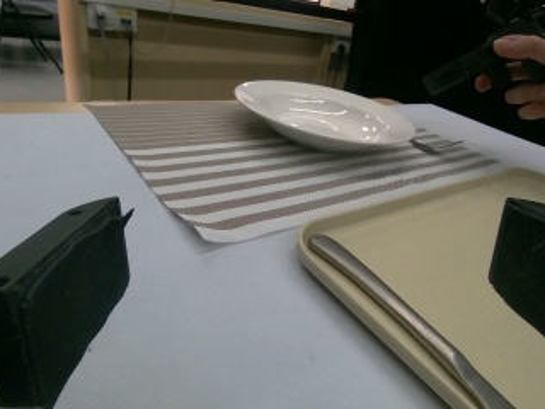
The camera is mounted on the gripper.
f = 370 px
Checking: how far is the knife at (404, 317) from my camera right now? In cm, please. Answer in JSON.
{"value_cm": 19.5}

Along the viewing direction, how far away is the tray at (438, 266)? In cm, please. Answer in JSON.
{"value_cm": 25.4}

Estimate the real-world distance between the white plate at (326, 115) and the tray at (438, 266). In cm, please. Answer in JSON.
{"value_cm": 29.7}

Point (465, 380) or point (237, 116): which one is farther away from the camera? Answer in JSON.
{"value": "point (237, 116)"}

